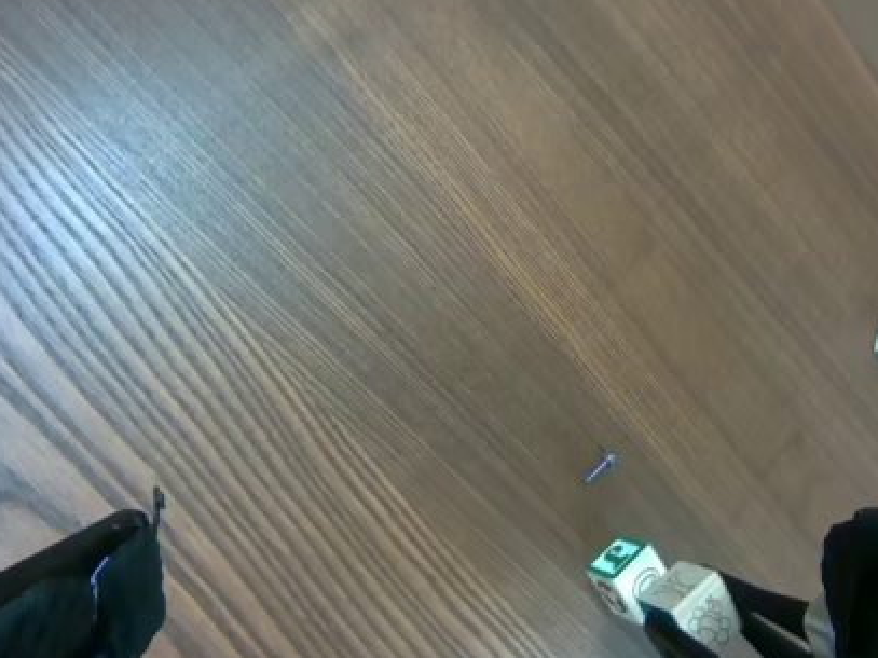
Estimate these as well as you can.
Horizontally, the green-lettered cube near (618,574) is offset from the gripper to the right.
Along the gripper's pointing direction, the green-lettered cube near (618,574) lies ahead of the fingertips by 7.6 inches.
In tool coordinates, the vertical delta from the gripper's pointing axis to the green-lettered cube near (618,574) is 8.6 inches down.
